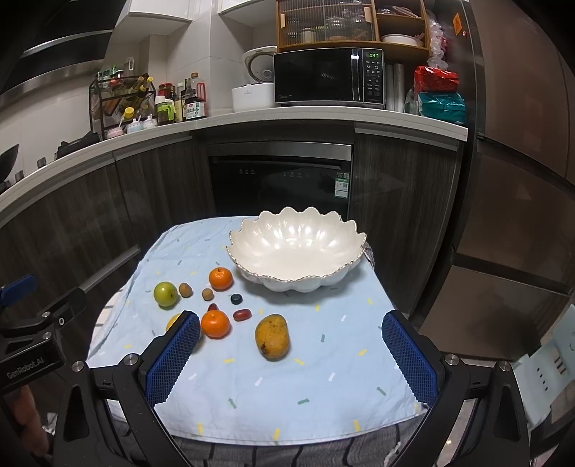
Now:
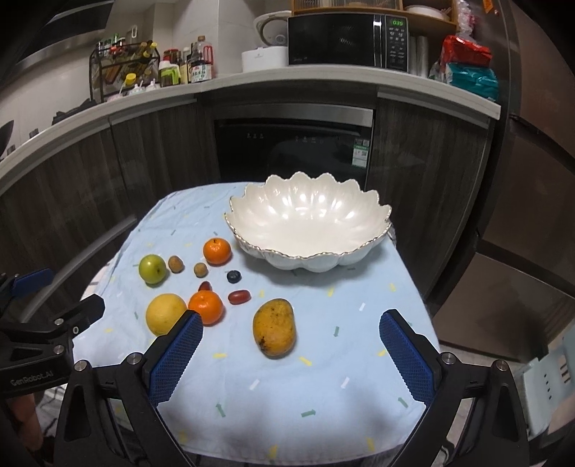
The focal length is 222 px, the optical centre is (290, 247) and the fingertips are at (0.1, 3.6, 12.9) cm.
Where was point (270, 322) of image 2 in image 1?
[268, 331]
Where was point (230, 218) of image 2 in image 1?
[231, 250]
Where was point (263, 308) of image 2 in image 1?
[262, 322]
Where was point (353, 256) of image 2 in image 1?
[333, 277]
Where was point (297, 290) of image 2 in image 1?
[289, 307]
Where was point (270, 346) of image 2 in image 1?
[270, 349]
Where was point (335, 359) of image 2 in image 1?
[323, 359]
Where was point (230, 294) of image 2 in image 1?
[235, 312]
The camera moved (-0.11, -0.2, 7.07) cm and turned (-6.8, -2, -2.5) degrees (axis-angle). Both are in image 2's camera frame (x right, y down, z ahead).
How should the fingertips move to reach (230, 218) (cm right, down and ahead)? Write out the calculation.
In image 1: (231, 250)
Lens distortion: small
With the camera's turn undone = (231, 250) rotated by (6.8, 2, 2.5) degrees = (239, 221)
Disparity in x = 239 - 230 = 9 px, too small to triangulate
Depth: about 35.3 cm
Right of the camera: about -9.9 cm
Down from the camera: about -4.8 cm
Offset = (right, down, depth) - fingertips = (-9.9, -4.8, 35.3) - (0.1, 3.6, 12.9) = (-10.0, -8.4, 22.4) cm
Between the fingers? no
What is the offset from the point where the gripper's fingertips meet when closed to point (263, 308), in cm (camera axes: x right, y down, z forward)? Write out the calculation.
In image 1: (262, 322)
Lens distortion: too large to triangulate
Depth: about 25.3 cm
Right of the camera: about -3.3 cm
Down from the camera: about 7.2 cm
Offset = (right, down, depth) - fingertips = (-3.3, 7.2, 25.3) - (0.1, 3.6, 12.9) = (-3.4, 3.6, 12.4) cm
Between the fingers? no
